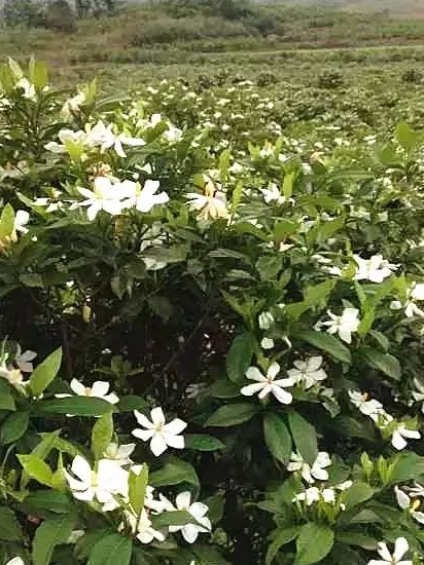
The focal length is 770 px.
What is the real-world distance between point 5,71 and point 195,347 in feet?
2.22

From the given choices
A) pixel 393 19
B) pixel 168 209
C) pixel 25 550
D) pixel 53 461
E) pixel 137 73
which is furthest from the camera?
pixel 393 19

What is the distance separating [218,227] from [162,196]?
0.49ft

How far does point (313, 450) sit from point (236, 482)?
0.30 metres

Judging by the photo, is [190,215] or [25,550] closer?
[25,550]

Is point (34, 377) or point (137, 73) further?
point (137, 73)

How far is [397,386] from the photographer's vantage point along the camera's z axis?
1.55m

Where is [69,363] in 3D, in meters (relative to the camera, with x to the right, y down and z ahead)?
(-0.28, 0.16, 1.55)

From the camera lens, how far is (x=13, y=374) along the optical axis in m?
1.22

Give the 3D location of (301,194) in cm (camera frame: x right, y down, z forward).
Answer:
(20, -20, 173)

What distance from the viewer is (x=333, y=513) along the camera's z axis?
1.15m

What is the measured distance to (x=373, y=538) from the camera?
1.16m

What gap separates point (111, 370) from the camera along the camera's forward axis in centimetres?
147

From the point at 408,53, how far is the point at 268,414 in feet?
104

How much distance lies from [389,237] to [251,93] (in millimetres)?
8161

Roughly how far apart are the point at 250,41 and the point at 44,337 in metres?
40.2

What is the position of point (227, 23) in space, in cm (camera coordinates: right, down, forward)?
(96, -1519, 4618)

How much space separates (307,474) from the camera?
48.7 inches

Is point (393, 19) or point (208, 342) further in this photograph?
point (393, 19)

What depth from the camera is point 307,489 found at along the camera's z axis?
4.02 ft

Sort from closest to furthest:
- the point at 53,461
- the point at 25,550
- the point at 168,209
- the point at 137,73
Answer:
the point at 25,550, the point at 53,461, the point at 168,209, the point at 137,73

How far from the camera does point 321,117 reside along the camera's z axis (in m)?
9.70

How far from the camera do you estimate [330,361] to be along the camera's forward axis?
1403 mm
